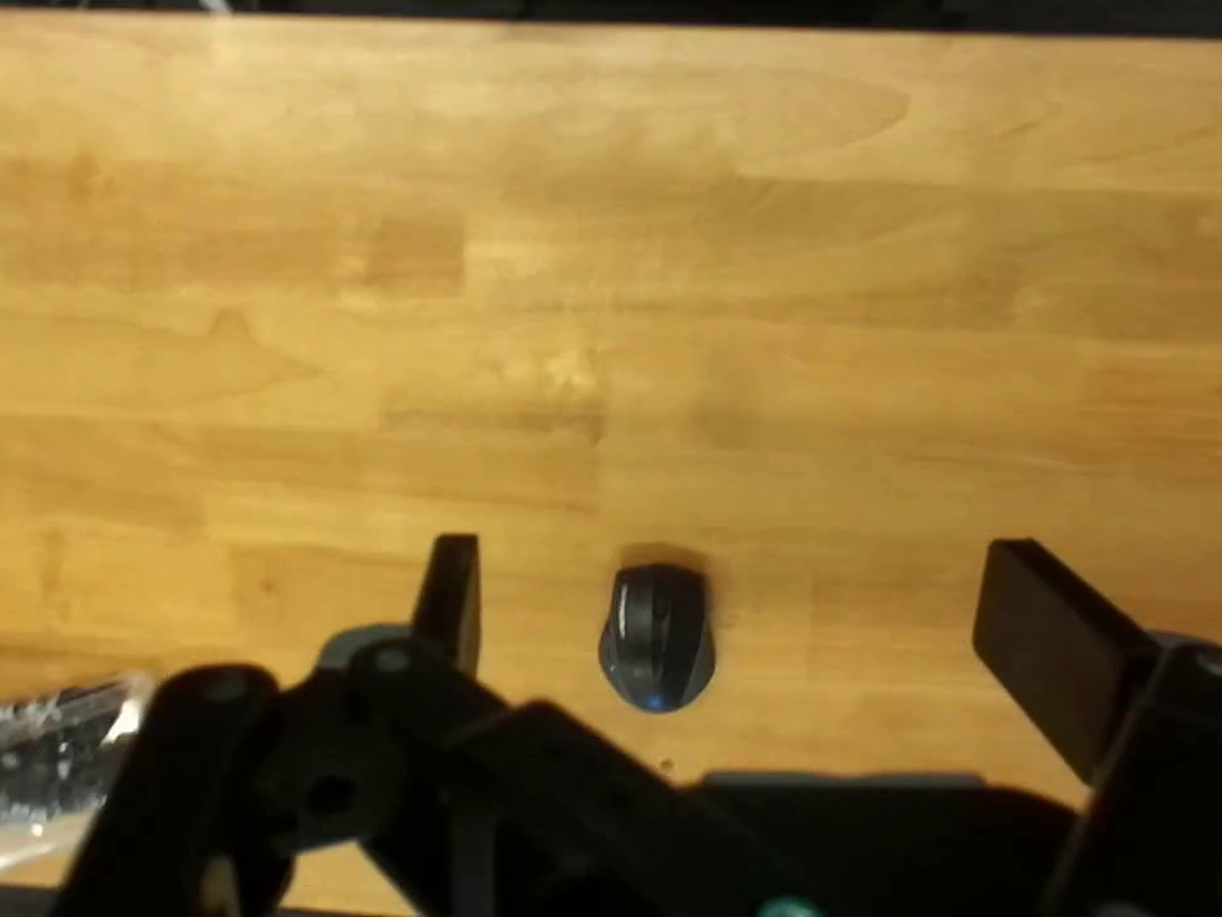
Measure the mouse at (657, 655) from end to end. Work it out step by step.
True size: about 8.9 cm
Endpoints: (657, 563), (657, 712)
Apparent size = 712 - 563 = 149 px
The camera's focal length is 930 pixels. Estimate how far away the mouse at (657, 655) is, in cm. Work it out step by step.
Depth = focal length * true size / apparent size = 930 * 8.9 / 149 = 55.6 cm
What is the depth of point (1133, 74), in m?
0.457
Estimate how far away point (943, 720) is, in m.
0.583
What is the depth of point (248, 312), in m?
0.533
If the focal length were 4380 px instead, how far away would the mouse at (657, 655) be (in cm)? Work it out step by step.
Depth = focal length * true size / apparent size = 4380 * 8.9 / 149 = 261.6 cm
